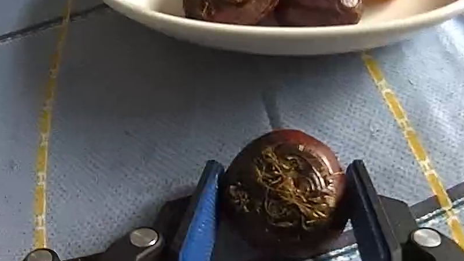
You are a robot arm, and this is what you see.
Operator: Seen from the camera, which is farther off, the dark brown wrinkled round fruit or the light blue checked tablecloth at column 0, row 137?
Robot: the light blue checked tablecloth
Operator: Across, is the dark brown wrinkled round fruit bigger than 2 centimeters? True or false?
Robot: true
